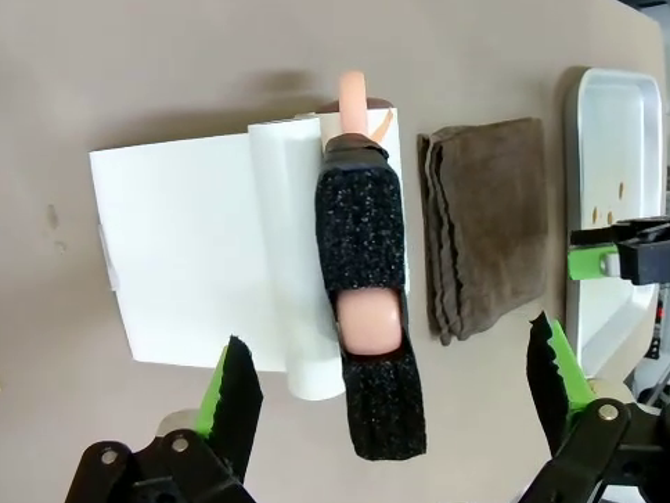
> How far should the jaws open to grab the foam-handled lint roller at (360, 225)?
19 millimetres
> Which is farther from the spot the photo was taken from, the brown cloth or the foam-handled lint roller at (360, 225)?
the brown cloth
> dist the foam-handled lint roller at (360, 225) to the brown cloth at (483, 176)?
289 millimetres
